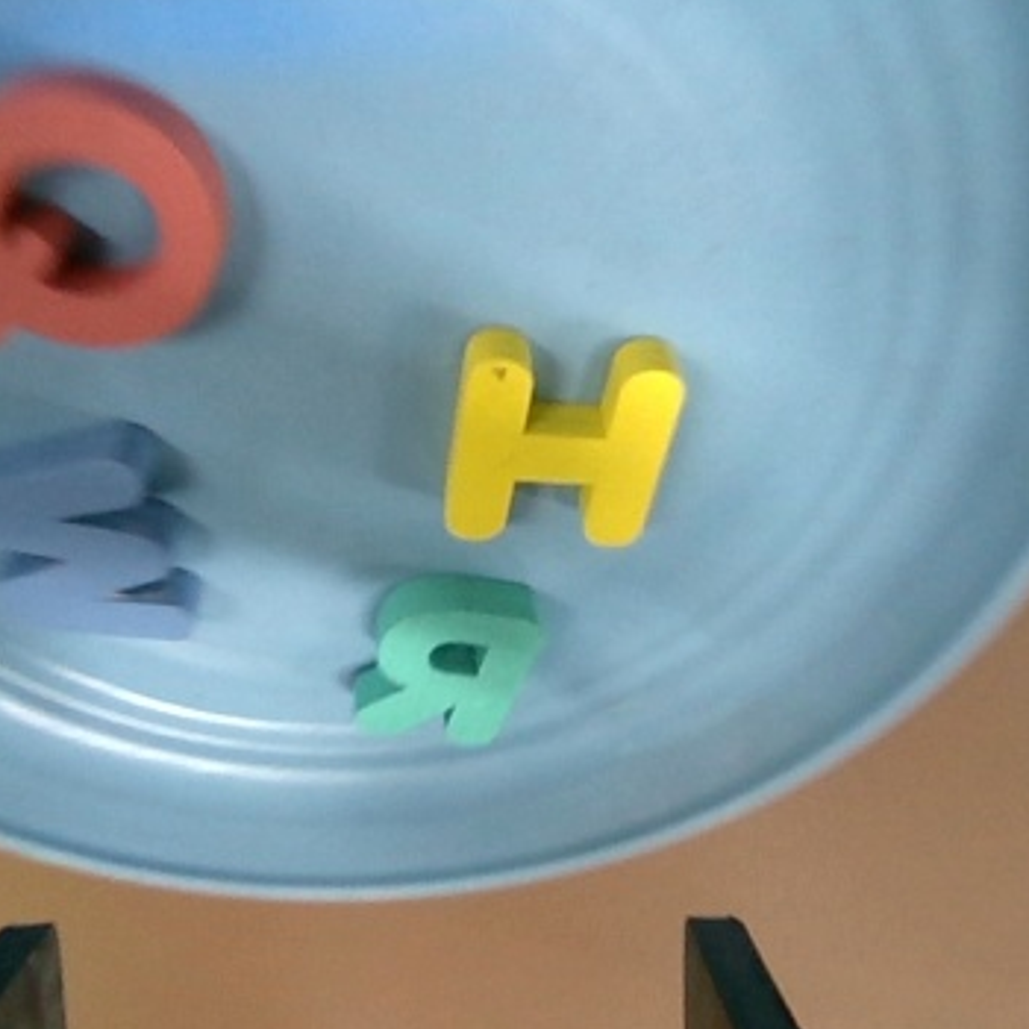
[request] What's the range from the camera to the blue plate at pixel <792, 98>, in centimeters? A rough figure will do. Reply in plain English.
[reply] From the lens, the blue plate at pixel <792, 98> is about 12 centimeters away.
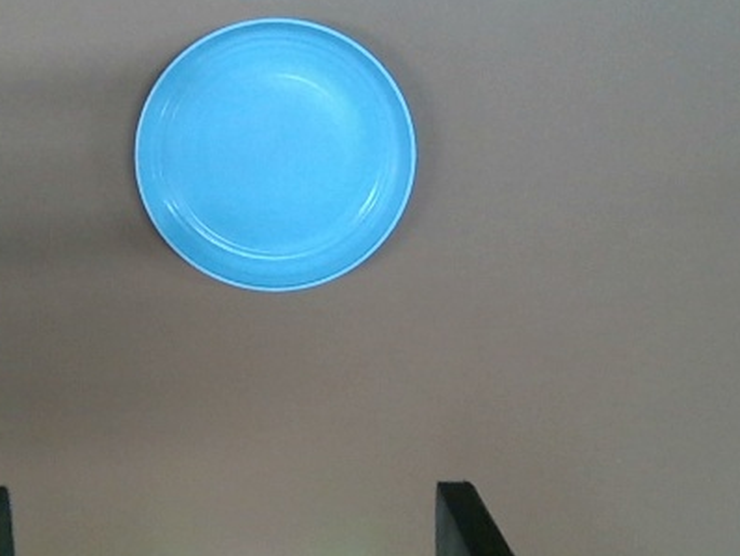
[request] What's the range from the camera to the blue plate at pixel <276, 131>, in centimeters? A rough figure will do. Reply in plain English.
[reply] From the lens, the blue plate at pixel <276, 131> is about 51 centimeters away.
